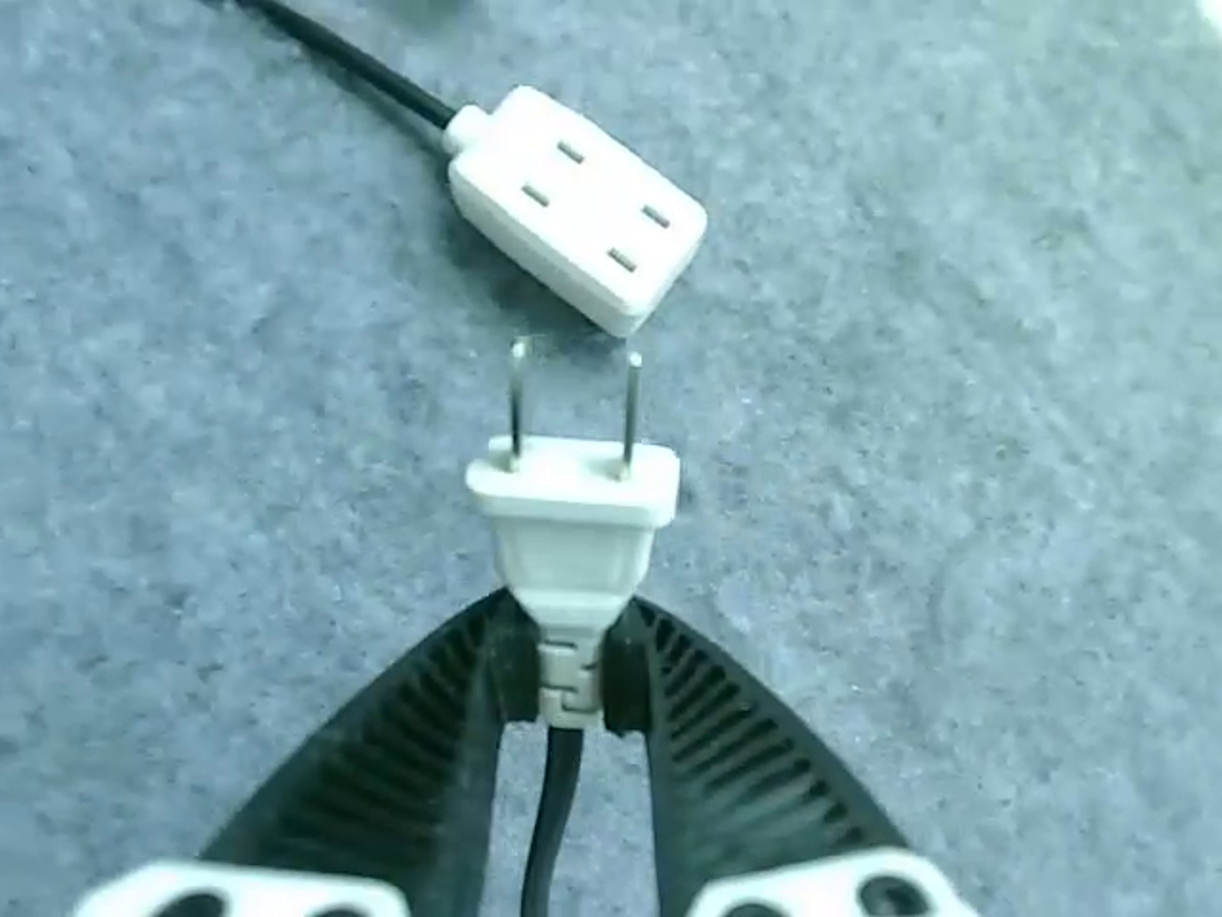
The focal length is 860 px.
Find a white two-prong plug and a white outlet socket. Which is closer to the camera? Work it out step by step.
White two-prong plug: at (575, 501), depth ≈ 11.0 cm
White outlet socket: at (575, 209), depth ≈ 17.3 cm
Depths: 11.0 < 17.3
Answer: white two-prong plug
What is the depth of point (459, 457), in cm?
18.2
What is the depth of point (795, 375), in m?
0.192
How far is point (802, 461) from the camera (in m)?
0.190
